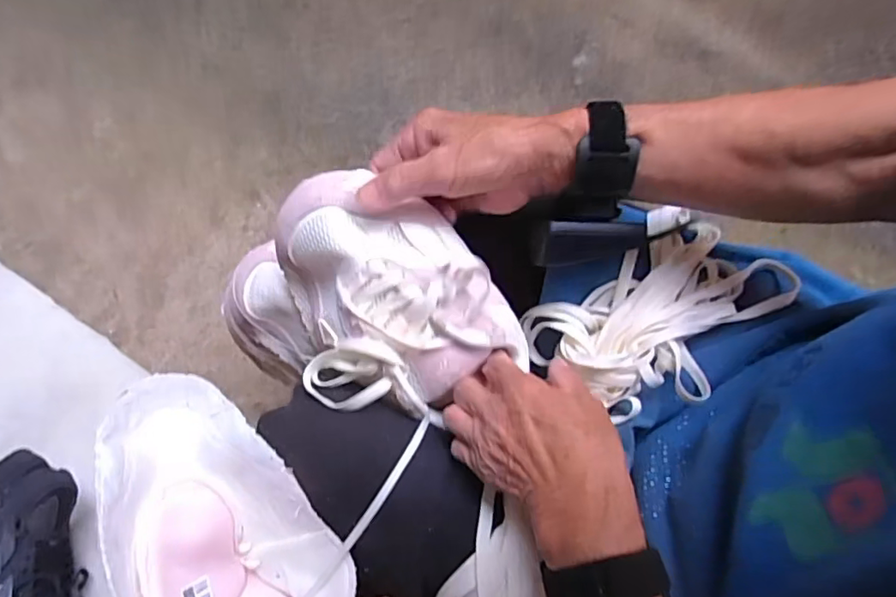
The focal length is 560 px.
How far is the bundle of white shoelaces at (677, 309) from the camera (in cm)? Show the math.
Edge pixels: (768, 258), (617, 424)
Real span ≈ 16.7 cm
Span in the image = √((768 - 617)² + (424 - 258)²) = 224 px
Distance = focal length × real span / span in the image = 560 × 16.7 / 224 = 41.8 cm
